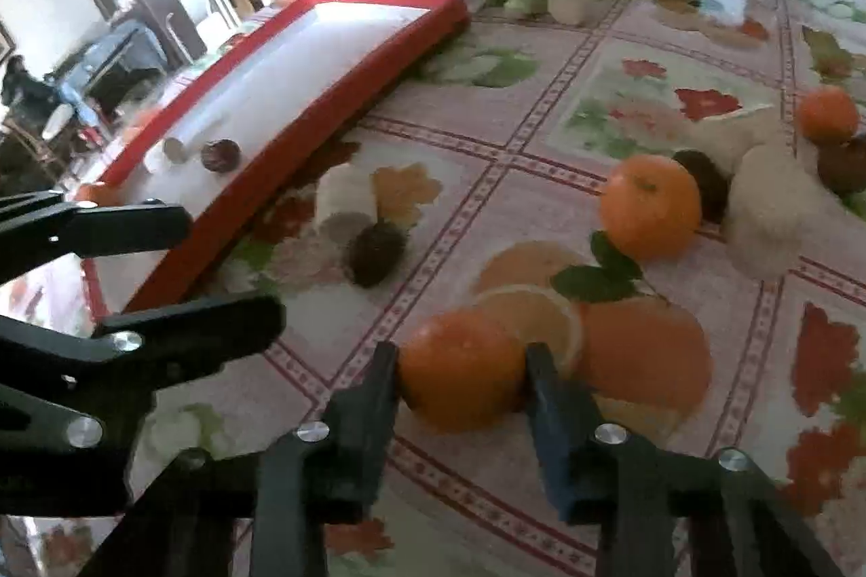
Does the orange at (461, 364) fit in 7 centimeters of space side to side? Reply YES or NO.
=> YES.
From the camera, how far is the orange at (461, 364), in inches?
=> I'd say 4 inches.
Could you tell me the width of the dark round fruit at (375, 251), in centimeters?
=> I'd estimate 3 centimeters.
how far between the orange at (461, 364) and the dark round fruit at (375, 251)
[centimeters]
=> Around 7 centimeters, point to point.
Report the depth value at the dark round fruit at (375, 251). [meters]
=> Roughly 0.15 meters from the viewpoint.
